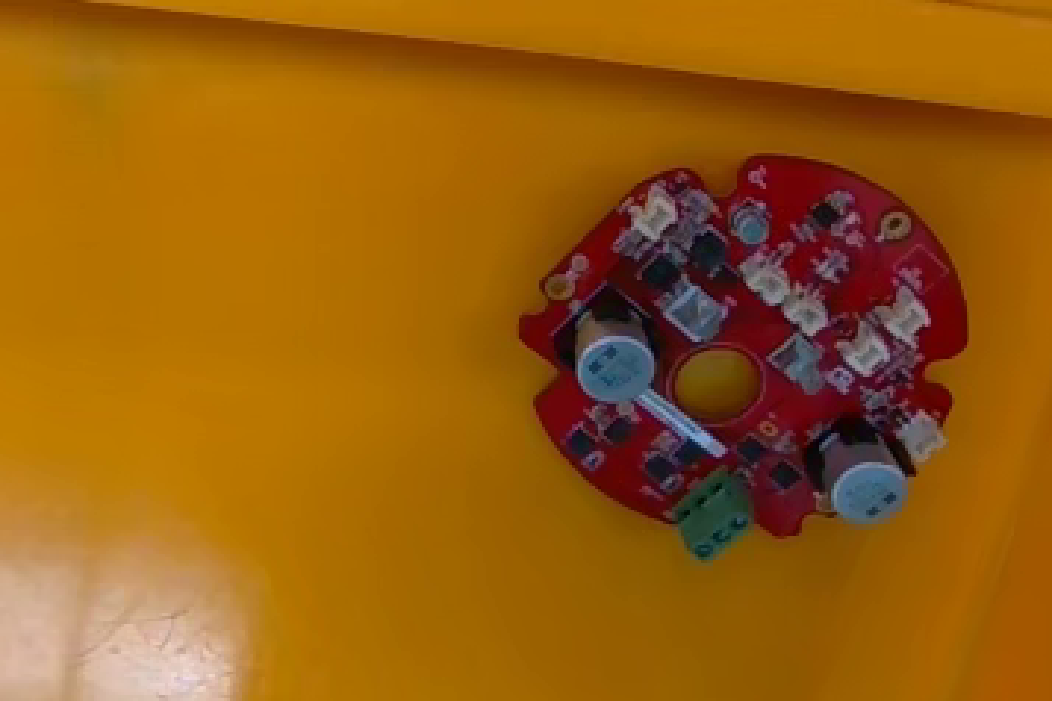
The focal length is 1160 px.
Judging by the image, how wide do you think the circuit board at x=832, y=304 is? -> 8.5 centimetres
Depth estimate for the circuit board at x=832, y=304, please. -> 24.2 centimetres
